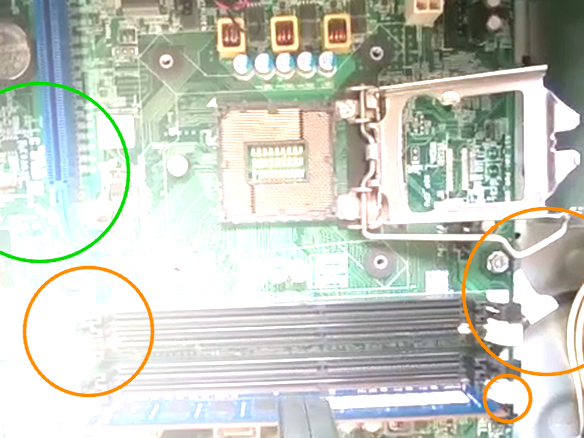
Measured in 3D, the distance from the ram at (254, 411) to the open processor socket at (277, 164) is 3.4 inches.
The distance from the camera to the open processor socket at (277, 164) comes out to 7.8 inches.
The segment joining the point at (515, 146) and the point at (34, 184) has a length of 6.9 inches.
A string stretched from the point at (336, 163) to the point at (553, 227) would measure 3.5 inches.
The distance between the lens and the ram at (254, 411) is 7.0 inches.
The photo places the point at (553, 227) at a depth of 8.3 inches.
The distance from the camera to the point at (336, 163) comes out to 7.8 inches.
